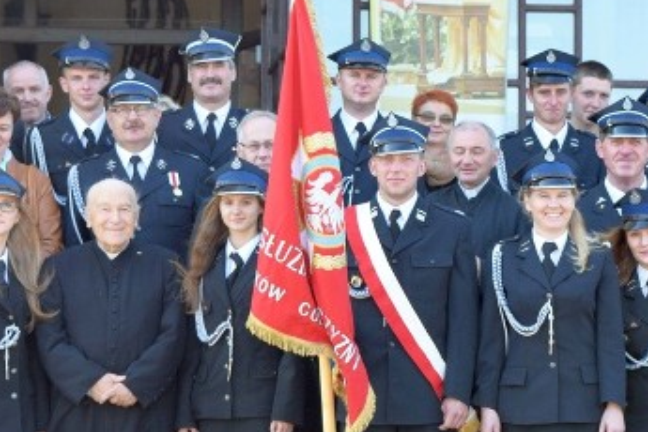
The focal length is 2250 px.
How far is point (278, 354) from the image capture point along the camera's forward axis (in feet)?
29.7

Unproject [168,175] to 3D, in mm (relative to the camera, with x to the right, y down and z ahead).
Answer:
(-671, -174, 9769)

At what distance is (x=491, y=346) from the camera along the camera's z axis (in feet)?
28.8

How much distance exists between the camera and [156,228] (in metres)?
9.64

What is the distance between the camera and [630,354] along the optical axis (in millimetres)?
8872

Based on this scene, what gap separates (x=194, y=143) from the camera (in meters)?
10.2

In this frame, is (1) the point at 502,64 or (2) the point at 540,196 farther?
(1) the point at 502,64

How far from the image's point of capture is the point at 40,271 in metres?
9.11

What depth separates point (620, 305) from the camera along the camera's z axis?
8774mm

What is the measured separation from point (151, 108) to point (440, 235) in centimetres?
153

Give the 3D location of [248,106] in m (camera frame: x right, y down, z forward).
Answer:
(-0.44, -0.65, 13.30)

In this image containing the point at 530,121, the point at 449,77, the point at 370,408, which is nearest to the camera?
the point at 370,408

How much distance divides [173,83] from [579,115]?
4.62 metres

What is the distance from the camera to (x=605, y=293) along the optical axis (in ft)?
28.7

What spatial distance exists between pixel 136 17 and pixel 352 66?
4445 millimetres

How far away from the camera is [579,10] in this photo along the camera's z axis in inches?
501

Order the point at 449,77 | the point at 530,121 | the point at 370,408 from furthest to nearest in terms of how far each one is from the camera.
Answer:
1. the point at 449,77
2. the point at 530,121
3. the point at 370,408

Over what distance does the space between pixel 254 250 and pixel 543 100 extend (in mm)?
1902

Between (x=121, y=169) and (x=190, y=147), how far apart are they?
52 centimetres

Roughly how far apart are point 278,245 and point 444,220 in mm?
680

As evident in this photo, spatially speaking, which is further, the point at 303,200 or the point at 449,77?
the point at 449,77

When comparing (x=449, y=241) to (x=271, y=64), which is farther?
(x=271, y=64)

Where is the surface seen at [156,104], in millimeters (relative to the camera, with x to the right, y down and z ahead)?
(-725, -485, 9836)
